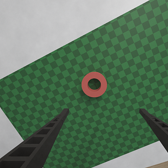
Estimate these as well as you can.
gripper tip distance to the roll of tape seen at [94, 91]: 0.093 meters.
